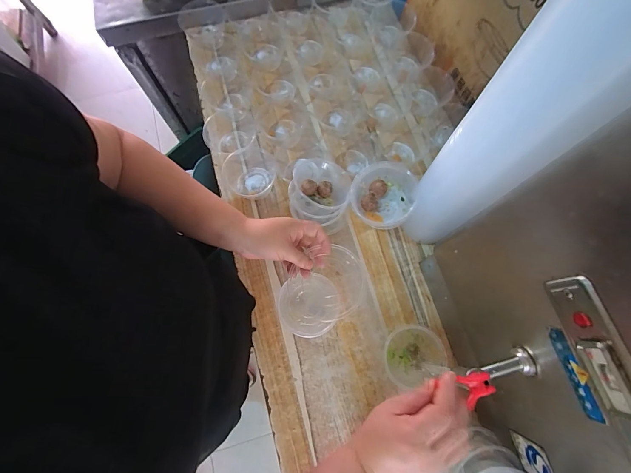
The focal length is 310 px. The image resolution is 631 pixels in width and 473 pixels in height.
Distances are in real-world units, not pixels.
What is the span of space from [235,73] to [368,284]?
58.0 cm

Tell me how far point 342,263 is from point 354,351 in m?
0.169

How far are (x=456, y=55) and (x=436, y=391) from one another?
0.674m

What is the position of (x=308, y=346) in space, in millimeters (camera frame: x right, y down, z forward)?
(-13, 207, 577)

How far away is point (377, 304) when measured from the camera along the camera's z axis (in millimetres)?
604

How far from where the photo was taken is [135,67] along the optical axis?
33.40 inches

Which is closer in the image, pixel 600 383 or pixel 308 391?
pixel 600 383

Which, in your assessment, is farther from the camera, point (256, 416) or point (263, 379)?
point (256, 416)

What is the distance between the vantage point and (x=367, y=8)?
74.7 centimetres

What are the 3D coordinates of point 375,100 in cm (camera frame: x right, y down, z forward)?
(14.5, -32.9, 74.3)

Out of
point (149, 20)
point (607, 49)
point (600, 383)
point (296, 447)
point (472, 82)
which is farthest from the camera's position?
point (149, 20)

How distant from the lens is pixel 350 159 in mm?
694

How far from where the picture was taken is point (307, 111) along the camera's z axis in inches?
28.50

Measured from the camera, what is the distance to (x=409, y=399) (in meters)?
0.322

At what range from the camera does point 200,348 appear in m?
0.365

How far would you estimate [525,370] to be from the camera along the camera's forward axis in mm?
362

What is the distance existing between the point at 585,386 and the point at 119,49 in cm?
109.8

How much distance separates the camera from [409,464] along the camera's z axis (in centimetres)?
28.9

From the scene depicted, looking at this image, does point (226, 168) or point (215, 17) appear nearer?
point (226, 168)

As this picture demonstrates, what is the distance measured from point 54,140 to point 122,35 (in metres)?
0.643

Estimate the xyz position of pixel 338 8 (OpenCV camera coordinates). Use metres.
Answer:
(0.058, -0.574, 0.773)

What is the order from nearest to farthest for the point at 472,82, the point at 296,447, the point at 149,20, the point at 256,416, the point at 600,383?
the point at 600,383, the point at 296,447, the point at 472,82, the point at 149,20, the point at 256,416

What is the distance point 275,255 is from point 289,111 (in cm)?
44.2
